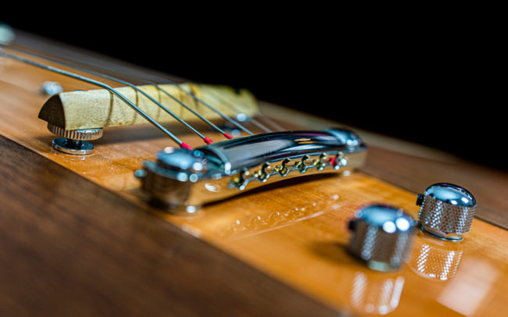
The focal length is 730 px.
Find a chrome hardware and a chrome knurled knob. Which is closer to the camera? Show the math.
Chrome hardware: at (244, 165), depth ≈ 24.1 cm
Chrome knurled knob: at (381, 236), depth ≈ 21.1 cm
Compare the depths: 21.1 < 24.1
Answer: chrome knurled knob
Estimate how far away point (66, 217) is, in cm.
21.2
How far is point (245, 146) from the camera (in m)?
0.248
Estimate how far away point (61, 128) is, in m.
0.261
